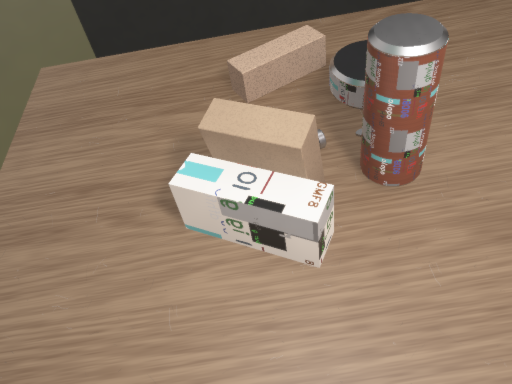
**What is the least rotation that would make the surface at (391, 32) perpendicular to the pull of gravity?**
0 degrees.

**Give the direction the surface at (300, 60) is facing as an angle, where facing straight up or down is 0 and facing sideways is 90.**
90 degrees.

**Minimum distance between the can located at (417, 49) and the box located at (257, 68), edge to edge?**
0.142 meters.

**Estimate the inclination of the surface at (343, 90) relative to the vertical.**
0 degrees.

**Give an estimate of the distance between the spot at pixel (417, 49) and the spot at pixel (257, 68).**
0.213 meters.

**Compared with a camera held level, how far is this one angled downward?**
47 degrees.

